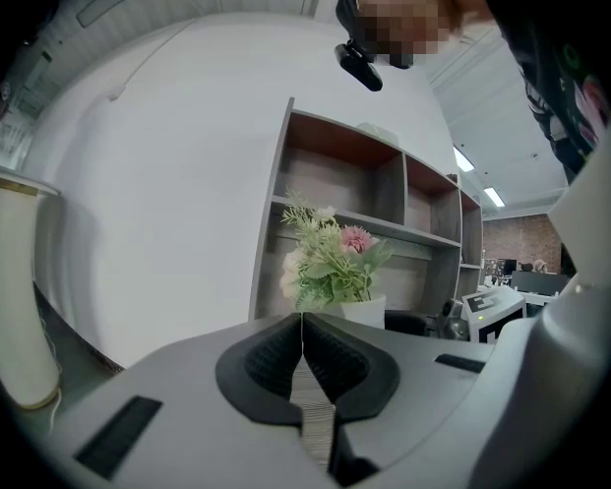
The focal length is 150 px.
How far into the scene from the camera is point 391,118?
468mm

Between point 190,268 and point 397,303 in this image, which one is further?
point 397,303

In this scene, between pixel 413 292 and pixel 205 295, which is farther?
pixel 413 292

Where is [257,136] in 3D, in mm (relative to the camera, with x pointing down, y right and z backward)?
(-322, -142, -369)

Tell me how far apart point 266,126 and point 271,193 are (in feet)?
0.971

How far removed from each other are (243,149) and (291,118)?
169mm

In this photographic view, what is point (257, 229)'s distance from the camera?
0.382 meters

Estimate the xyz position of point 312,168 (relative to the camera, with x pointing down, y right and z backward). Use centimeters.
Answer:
(-22.4, 2.1, -40.9)

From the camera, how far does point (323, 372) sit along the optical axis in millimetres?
83

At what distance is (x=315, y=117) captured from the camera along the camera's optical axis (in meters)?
0.274

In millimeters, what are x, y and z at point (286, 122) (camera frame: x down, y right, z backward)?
(-264, -39, -265)

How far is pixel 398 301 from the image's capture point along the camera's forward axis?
472 mm

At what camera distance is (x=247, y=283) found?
38.1cm

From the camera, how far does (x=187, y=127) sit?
0.316 metres

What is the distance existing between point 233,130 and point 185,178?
0.202 m

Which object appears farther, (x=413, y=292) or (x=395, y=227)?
(x=413, y=292)

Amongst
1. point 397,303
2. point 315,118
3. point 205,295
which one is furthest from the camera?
point 397,303

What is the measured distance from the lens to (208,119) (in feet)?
1.081

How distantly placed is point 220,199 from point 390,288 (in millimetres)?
598

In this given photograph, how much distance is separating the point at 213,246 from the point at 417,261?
2.242ft

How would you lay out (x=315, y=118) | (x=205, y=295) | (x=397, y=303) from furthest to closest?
(x=397, y=303)
(x=205, y=295)
(x=315, y=118)

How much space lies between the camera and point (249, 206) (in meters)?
0.377

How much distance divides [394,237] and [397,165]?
8.29 inches
